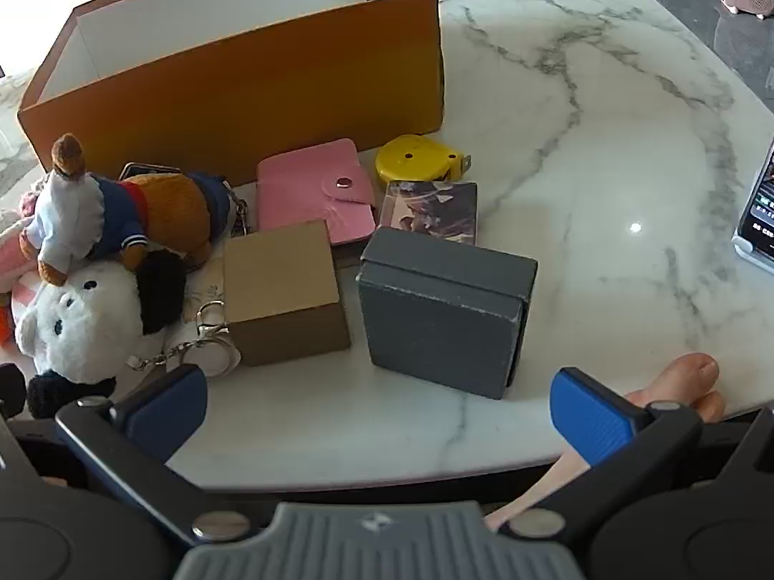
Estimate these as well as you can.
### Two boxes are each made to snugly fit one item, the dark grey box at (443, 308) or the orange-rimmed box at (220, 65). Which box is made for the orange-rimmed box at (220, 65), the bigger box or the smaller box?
the bigger box

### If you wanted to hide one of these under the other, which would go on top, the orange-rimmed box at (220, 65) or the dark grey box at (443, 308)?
the orange-rimmed box

